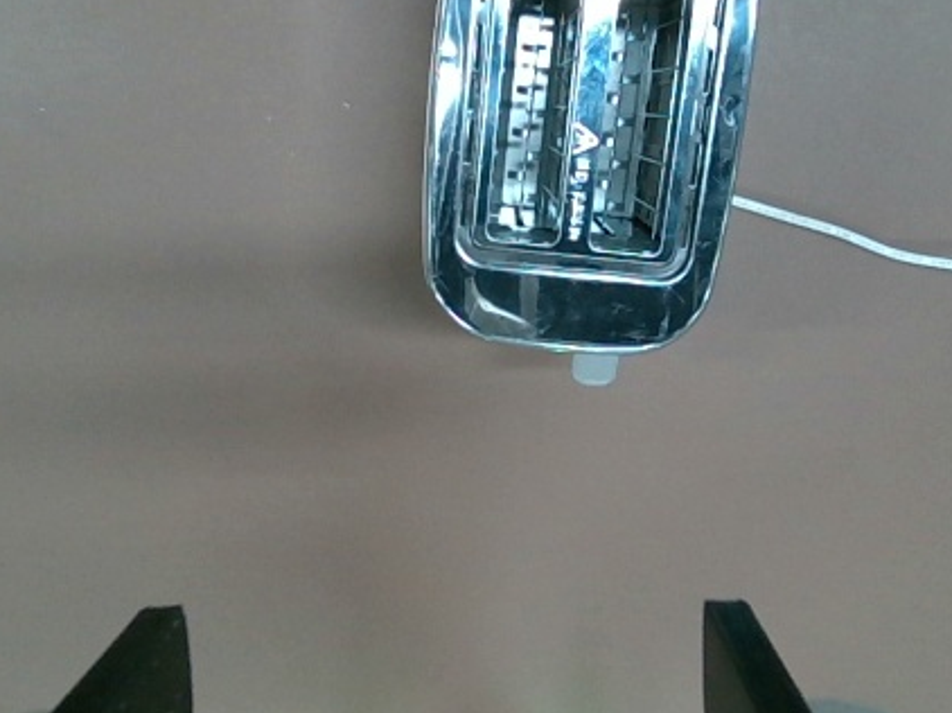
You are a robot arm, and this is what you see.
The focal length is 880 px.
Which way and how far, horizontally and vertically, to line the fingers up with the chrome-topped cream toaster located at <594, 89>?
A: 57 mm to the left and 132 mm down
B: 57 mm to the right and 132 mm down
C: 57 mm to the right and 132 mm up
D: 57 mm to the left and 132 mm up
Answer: C
